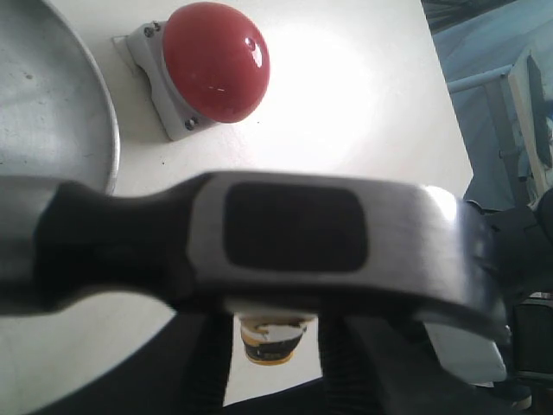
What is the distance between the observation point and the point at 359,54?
57.5cm

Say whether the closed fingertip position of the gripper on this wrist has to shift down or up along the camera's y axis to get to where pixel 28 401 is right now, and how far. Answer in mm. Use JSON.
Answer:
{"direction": "down", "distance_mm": 84}

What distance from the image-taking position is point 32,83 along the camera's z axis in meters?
0.25

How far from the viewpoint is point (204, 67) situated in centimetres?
28.4

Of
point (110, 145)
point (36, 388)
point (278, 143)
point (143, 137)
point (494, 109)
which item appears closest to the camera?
point (36, 388)

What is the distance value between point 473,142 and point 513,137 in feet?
0.57

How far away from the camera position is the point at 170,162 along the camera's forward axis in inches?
12.70

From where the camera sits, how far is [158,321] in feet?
0.97

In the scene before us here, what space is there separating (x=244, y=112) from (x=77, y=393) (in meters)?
0.27

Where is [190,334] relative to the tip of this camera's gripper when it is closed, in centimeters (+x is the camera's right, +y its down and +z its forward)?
(-1.8, -0.4, -3.7)

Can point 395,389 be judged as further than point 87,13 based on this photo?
No

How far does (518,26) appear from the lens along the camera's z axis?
1.60m

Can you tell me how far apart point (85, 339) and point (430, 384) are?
245 mm

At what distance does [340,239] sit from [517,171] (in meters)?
1.92

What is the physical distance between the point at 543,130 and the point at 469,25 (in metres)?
0.50

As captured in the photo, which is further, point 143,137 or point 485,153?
point 485,153

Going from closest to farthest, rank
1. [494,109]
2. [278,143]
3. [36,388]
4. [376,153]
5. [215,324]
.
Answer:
[215,324] → [36,388] → [278,143] → [376,153] → [494,109]

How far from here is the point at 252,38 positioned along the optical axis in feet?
0.98

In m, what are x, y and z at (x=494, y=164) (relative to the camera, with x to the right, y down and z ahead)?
(0.916, -0.098, 1.789)

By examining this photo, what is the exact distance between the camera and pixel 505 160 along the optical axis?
5.645 ft

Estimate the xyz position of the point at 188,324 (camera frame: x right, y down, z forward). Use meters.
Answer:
(-0.017, 0.027, 0.086)

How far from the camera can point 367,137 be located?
0.56 meters

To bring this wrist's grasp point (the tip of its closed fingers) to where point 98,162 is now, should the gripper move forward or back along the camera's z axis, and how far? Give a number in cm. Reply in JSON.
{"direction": "forward", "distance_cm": 14.8}

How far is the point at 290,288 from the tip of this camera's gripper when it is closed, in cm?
7.0

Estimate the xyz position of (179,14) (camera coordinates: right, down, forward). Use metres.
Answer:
(-0.065, -0.118, 0.290)

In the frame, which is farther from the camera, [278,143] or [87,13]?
[278,143]

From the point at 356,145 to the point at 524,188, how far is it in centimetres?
148.0
